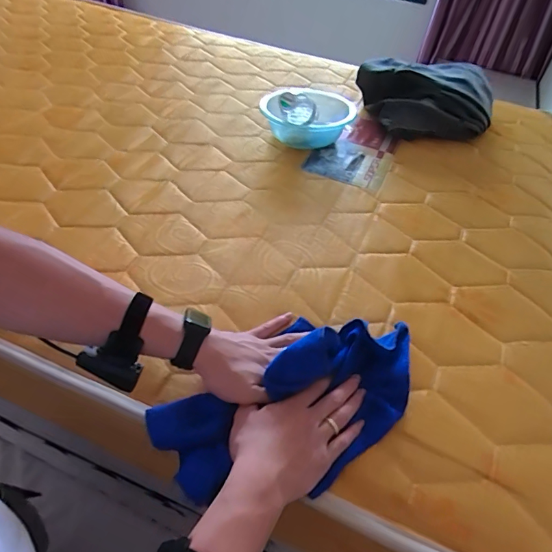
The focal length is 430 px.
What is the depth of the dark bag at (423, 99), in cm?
99.2
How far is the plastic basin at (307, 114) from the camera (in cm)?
94.9
